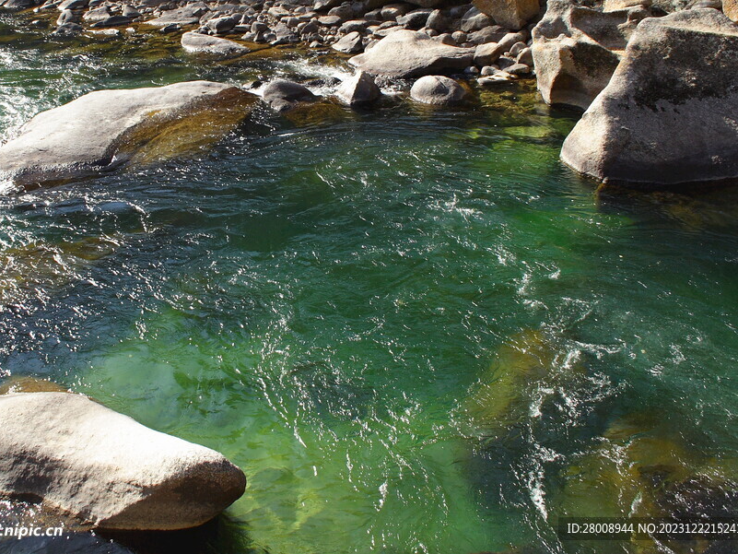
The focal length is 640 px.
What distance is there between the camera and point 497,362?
5698mm

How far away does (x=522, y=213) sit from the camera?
26.8 ft

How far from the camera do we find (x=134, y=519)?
404 cm

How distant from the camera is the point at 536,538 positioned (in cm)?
424

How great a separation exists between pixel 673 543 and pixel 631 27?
433 inches

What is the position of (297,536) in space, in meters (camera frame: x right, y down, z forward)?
(-0.49, 1.75, 4.33)

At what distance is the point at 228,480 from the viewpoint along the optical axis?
13.9ft

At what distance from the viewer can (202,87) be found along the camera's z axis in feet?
37.8

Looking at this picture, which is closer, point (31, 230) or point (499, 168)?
point (31, 230)

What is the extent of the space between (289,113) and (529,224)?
550 centimetres

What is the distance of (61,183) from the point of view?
884 cm

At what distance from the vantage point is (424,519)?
14.5 ft

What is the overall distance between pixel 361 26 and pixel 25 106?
8.72 meters

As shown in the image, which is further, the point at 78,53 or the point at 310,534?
the point at 78,53

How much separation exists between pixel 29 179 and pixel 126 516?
6.40 m

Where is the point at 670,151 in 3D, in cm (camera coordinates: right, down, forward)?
(405, -169, 887)

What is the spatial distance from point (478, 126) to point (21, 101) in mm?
8591

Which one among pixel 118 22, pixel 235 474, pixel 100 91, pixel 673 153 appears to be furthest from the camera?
pixel 118 22

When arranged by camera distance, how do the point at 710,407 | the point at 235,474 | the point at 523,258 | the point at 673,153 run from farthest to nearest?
the point at 673,153 > the point at 523,258 > the point at 710,407 > the point at 235,474

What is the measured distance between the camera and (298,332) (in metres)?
6.09

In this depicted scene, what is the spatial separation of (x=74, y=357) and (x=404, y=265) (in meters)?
3.45

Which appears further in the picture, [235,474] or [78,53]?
[78,53]

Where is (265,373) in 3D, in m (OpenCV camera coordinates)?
(-0.91, 0.85, 5.62)
